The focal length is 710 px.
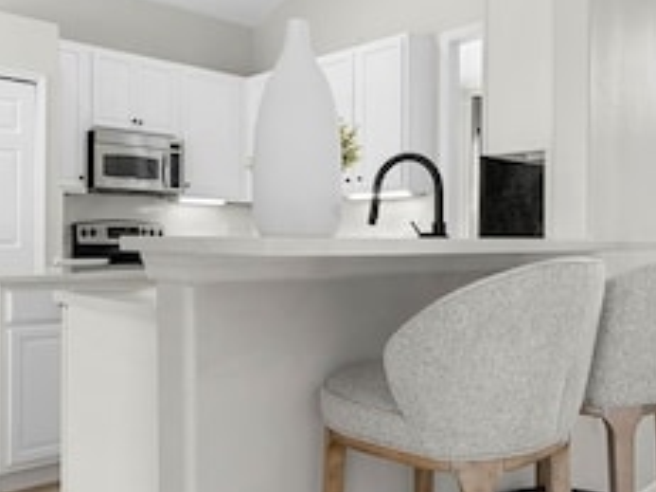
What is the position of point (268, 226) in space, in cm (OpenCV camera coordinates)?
(-11, -4, 124)

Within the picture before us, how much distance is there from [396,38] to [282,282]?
3.65 meters

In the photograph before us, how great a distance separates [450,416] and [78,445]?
955mm

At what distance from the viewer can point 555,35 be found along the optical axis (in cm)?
233

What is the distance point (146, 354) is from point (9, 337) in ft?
5.00

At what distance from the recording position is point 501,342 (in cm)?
113

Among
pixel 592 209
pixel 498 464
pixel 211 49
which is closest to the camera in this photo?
pixel 498 464

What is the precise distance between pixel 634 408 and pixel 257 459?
2.62 ft

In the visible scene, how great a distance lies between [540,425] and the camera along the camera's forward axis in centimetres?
119

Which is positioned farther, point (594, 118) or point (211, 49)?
point (211, 49)

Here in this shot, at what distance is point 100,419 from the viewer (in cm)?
155

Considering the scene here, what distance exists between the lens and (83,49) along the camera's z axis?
179 inches

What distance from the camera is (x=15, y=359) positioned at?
2676 mm

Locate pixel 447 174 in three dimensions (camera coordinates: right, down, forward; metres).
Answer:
(0.80, -0.49, 4.84)

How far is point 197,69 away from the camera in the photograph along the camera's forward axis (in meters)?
5.21

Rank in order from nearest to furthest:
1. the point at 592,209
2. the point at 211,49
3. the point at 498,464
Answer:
1. the point at 498,464
2. the point at 592,209
3. the point at 211,49

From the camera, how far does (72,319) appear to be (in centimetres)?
165

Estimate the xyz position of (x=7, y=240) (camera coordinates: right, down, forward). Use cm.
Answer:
(-187, -4, 406)

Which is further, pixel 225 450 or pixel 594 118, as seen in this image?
pixel 594 118

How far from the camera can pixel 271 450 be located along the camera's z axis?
1.34 metres

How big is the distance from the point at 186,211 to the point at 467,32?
2.43 meters

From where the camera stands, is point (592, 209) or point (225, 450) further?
point (592, 209)

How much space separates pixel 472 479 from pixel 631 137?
171 cm
